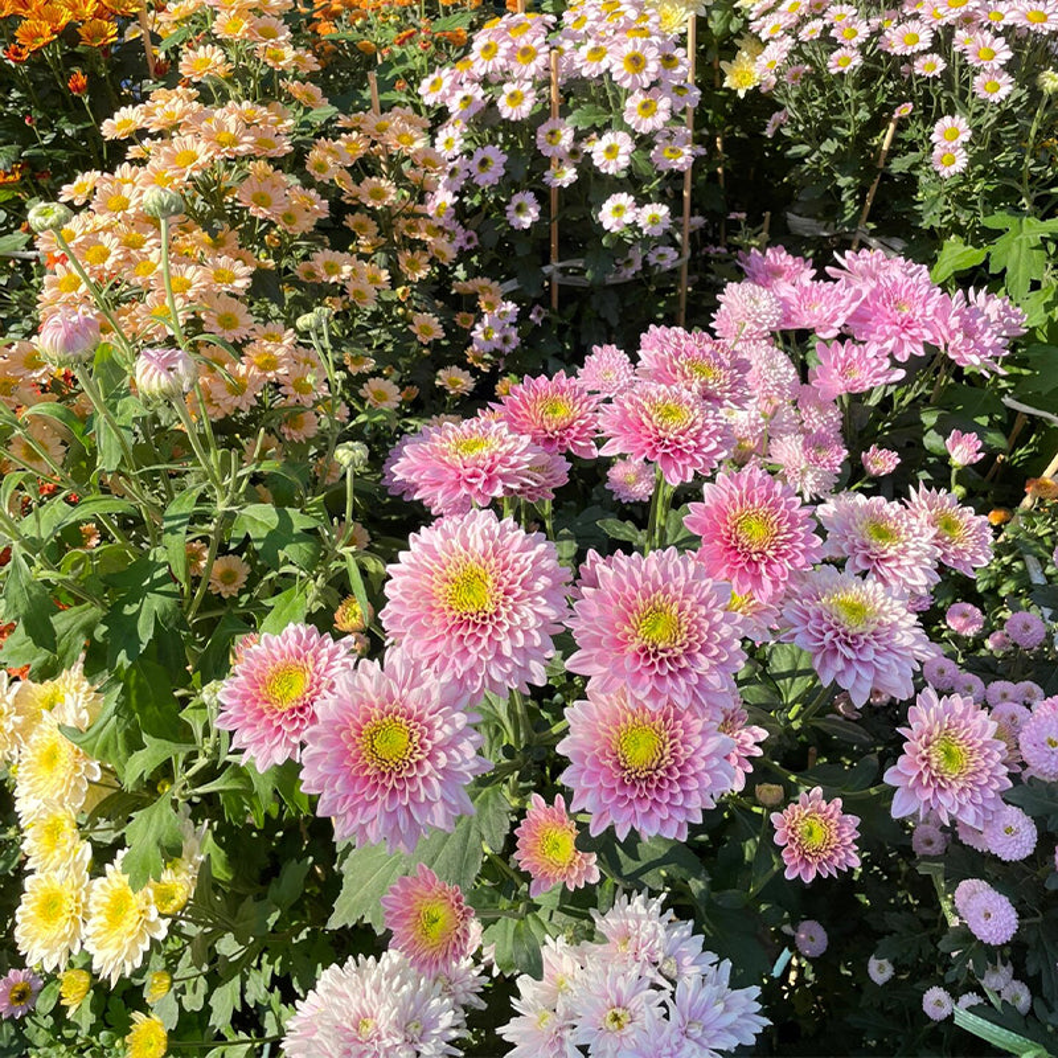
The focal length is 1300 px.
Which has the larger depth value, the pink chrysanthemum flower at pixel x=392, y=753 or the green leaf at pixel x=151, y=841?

The green leaf.

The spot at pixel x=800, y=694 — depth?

28 inches.

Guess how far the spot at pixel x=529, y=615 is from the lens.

23 inches.

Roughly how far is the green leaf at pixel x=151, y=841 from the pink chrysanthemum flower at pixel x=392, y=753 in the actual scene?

8 inches.

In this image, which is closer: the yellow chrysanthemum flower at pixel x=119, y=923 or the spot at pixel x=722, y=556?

The spot at pixel x=722, y=556.

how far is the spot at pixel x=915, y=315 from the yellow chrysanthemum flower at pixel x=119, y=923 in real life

24 inches.

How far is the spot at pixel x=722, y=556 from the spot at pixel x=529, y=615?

4 inches.

